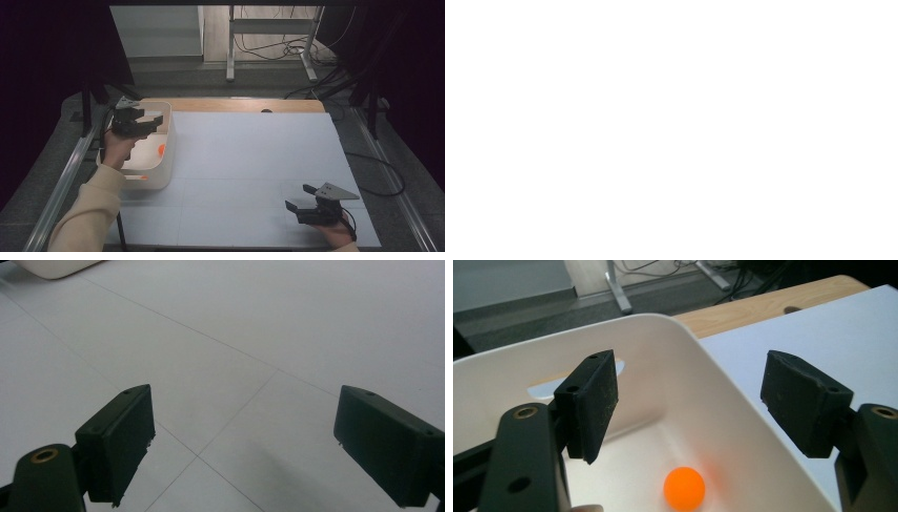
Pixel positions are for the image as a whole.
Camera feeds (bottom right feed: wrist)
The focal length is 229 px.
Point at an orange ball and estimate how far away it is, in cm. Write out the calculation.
Location: (684, 489)
Edge pixels: (663, 489), (705, 489)
Size in pixels = 705 - 663 = 42 px
Physical size ≈ 4.3 cm
Distance from the camera = focal length · physical size / size in pixels = 229 · 4.3 / 42 = 23.4 cm
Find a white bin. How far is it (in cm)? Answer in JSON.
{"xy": [726, 402], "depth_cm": 16.0}
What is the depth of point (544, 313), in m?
1.516
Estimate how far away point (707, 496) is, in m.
0.234
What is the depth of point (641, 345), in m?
0.204
